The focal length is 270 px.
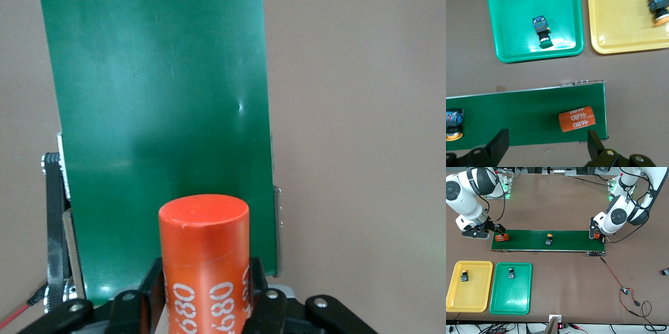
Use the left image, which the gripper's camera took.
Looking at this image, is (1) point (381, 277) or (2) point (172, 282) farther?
(1) point (381, 277)

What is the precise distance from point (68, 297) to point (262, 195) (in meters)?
0.165

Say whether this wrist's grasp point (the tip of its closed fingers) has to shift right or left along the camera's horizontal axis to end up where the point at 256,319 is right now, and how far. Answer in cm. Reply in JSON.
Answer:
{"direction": "right", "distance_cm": 2.1}

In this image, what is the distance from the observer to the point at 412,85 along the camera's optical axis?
311mm

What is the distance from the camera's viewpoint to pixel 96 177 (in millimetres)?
190

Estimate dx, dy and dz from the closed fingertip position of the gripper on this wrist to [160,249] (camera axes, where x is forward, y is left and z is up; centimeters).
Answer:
(4.1, 3.9, 0.1)

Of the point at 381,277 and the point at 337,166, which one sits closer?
the point at 337,166

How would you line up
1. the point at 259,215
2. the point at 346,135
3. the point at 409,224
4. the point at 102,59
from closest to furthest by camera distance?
the point at 102,59 → the point at 259,215 → the point at 346,135 → the point at 409,224

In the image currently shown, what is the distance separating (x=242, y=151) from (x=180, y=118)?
0.053 meters

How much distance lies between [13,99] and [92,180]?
123mm

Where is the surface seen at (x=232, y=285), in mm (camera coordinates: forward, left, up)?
(128, -3, -55)

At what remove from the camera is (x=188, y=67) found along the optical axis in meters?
0.193

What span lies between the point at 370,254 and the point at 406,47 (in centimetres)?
24.6

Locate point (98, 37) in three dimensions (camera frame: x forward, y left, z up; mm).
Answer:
(180, 86, 89)

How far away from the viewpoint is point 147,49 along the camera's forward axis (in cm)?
18.7

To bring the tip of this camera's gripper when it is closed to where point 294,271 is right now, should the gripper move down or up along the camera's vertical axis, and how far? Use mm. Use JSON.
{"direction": "down", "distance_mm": 53}

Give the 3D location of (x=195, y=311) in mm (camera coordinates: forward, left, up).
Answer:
(126, 14, -67)

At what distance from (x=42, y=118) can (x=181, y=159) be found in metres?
0.144

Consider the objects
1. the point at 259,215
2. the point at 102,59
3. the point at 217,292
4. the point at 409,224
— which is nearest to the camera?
the point at 217,292

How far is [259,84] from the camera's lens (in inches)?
8.00

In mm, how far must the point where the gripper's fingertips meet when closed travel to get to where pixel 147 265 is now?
64

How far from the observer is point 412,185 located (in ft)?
1.068

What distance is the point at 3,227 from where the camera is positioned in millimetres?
244

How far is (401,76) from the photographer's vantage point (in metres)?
0.307

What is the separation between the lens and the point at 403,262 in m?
0.336

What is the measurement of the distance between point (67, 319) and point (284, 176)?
0.769ft

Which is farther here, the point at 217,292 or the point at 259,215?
the point at 259,215
